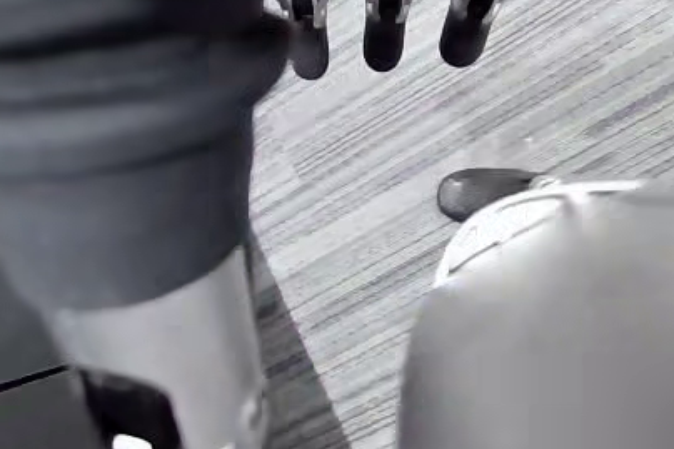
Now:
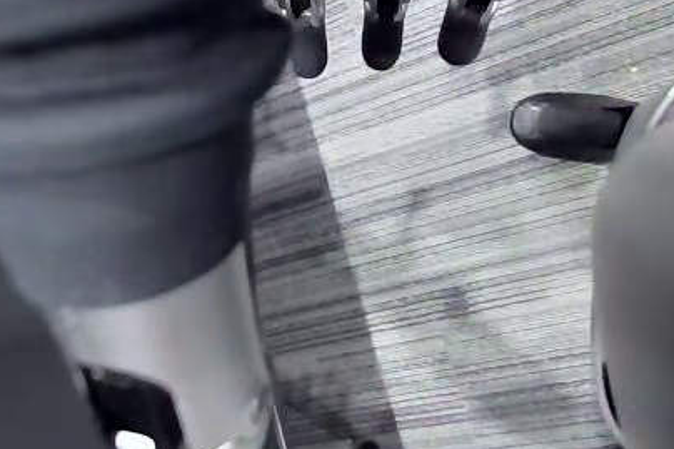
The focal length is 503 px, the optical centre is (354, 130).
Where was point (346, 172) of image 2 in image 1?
[298, 280]
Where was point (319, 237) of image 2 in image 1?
[282, 351]
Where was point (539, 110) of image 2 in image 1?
[460, 186]
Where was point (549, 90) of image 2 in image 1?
[465, 169]
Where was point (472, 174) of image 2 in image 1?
[414, 259]
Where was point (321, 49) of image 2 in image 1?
on the gripper
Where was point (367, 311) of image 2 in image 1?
[342, 420]
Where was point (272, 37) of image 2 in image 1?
on the gripper
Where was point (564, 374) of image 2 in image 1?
hidden
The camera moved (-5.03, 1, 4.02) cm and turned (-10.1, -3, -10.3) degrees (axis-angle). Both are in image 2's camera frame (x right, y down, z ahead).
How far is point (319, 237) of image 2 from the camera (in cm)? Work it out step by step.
Same point in image 1: (282, 351)
Lens distortion: small
With the camera's turn undone = (282, 351) rotated by (10.1, 3, 10.3) degrees = (284, 238)
Parallax in x = 284 - 319 = -35 px
Pixels from centre = 284 - 354 = -70 px
Depth = (focal length · move right - pixels from centre · move ahead) / parallax = (503 · (-5.03) - (-70) · 4.02) / (-35) = (-2530.09 - (-281.4)) / (-35) = -2248.69 / (-35) = 64.2 cm
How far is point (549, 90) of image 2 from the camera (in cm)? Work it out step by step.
Same point in image 1: (465, 169)
Lens distortion: small
With the camera's turn undone = (465, 169) rotated by (10.1, 3, 10.3) degrees = (492, 102)
Parallax in x = 492 - 549 = -57 px
Pixels from centre = 492 - 354 = 138 px
Depth = (focal length · move right - pixels from centre · move ahead) / parallax = (503 · (-5.03) - 138 · 4.02) / (-57) = (-2530.09 - 554.76) / (-57) = -3084.85 / (-57) = 54.1 cm
